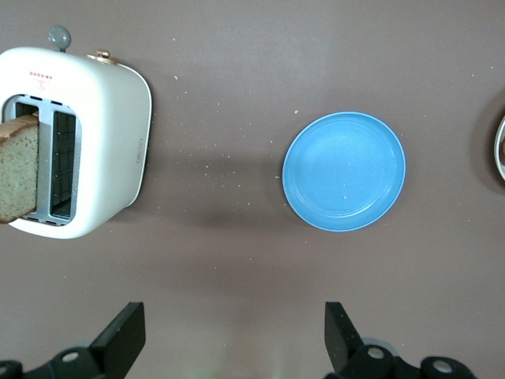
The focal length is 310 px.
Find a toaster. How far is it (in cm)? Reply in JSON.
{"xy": [91, 102], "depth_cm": 33.3}
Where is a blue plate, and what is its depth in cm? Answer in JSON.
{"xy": [344, 169], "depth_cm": 50.9}
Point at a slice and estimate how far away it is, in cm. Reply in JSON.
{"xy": [18, 132], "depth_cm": 31.4}
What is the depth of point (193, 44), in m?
0.463
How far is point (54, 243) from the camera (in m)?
0.562
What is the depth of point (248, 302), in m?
0.593
